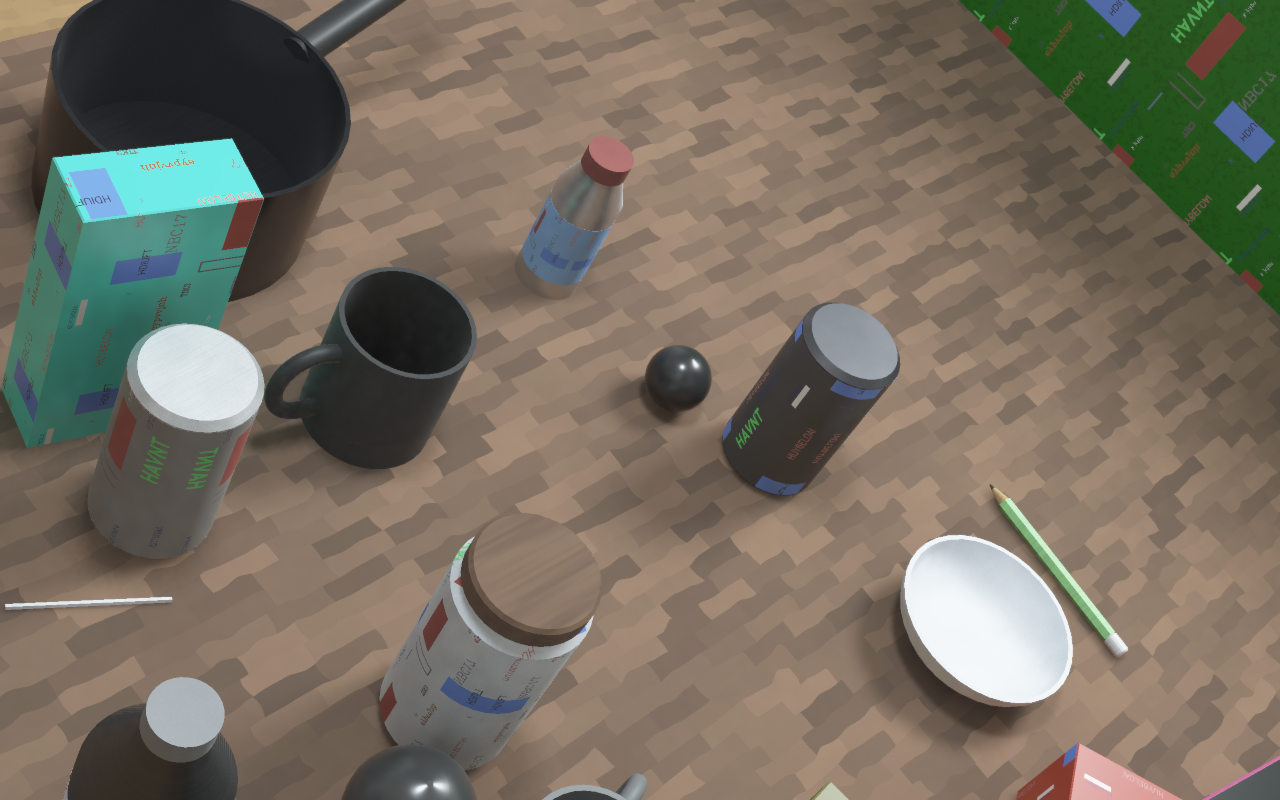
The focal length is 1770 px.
**Question:** how about the pencil at x=1060, y=574, is it farther than 250 centimetres from the camera
True or false?
**Answer:** False

**Question:** Which is farther from the spot the photo was taken from, the jar at x=492, y=638 or the bowl at x=985, y=622?
**Answer:** The bowl

**Question:** Which sits further from the lens, point x=381, y=113 or the box at x=121, y=273?
**Answer:** Point x=381, y=113

**Question:** Q: distance between the pencil at x=1060, y=574 and the bowl at x=985, y=622?
**Answer:** 8 centimetres

**Question:** please estimate depth for point x=963, y=791
**Answer:** 104 centimetres

**Question:** Which one is more distant from the lens: point x=121, y=519 or point x=1000, y=578?
**Answer:** Point x=1000, y=578

**Question:** What's the range from the camera to point x=95, y=787?
**Answer:** 70 centimetres

